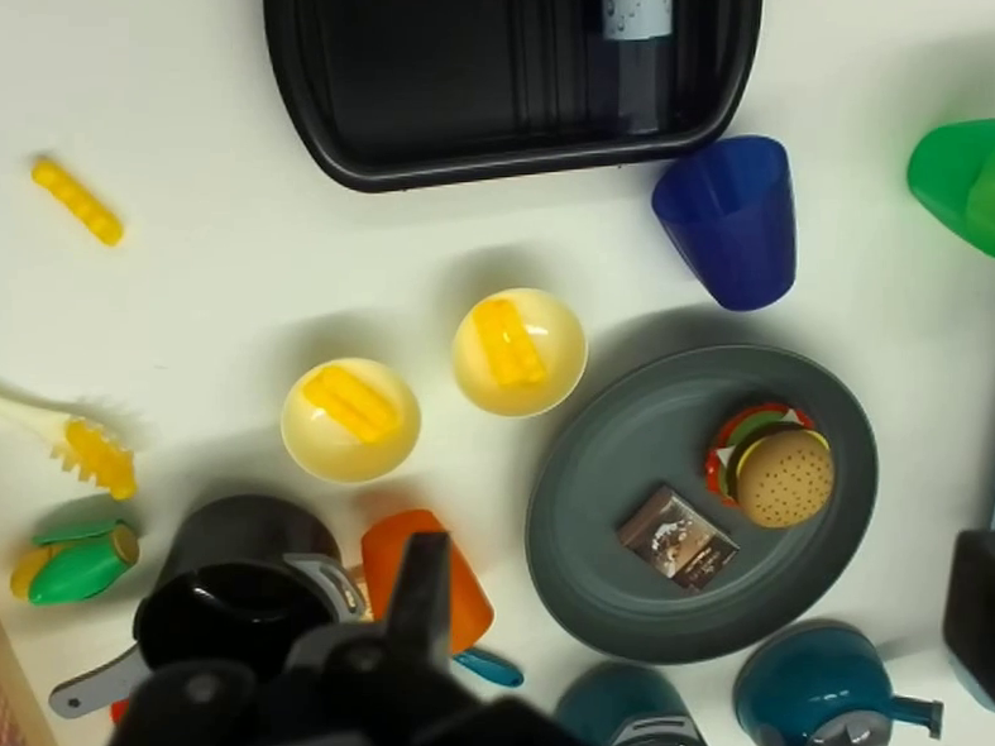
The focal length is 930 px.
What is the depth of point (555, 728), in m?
0.10
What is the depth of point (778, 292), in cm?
54.6
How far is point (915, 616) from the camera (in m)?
0.77
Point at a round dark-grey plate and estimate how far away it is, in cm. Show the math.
Position in the image: (634, 443)
Edges: (535, 586), (866, 421)
Size in pixels = √((866 − 535)² + (586 − 421)²) = 370 px
Real size ≈ 25.0 cm
Depth = focal length × real size / size in pixels = 930 × 25.0 / 370 = 62.8 cm
